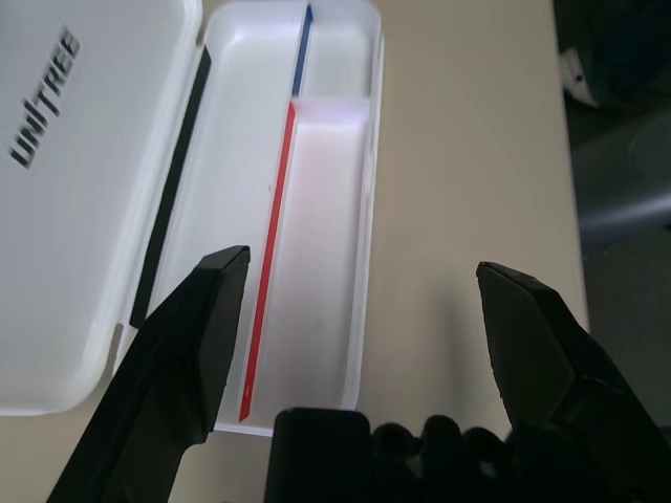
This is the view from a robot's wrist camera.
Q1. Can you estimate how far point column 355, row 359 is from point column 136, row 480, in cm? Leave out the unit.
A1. 8.9

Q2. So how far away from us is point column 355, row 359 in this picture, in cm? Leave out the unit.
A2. 14.7

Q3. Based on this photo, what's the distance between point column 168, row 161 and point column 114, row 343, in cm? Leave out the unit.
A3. 7.8

